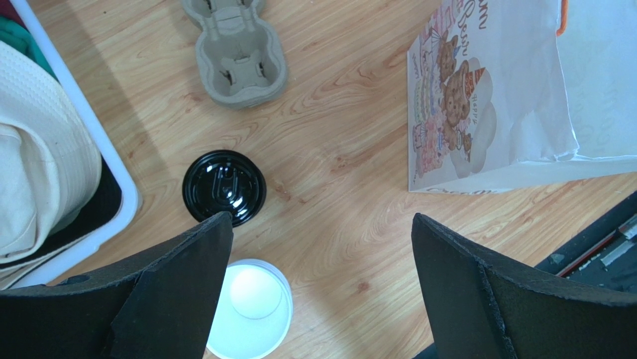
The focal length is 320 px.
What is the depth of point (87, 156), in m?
0.371
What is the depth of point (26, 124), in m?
0.295
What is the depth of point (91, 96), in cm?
44.2
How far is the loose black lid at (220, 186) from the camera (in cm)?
35.0
